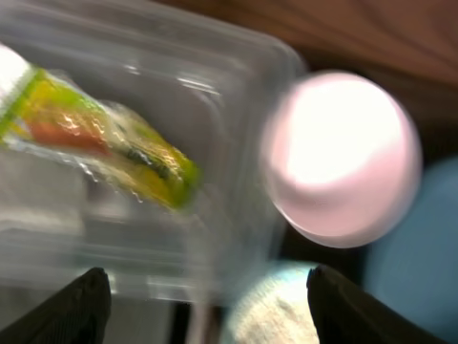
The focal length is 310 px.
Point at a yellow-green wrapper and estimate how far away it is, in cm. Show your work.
Position in the image: (84, 132)
Edge pixels: (6, 101), (198, 172)
Apparent size = √((198 − 6)² + (172 − 101)²) = 205 px
Real size ≈ 13.7 cm
Depth = focal length × real size ÷ apparent size = 310 × 13.7 ÷ 205 = 20.7 cm
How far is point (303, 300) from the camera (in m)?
0.272
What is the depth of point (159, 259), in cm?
25.6
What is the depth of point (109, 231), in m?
0.245
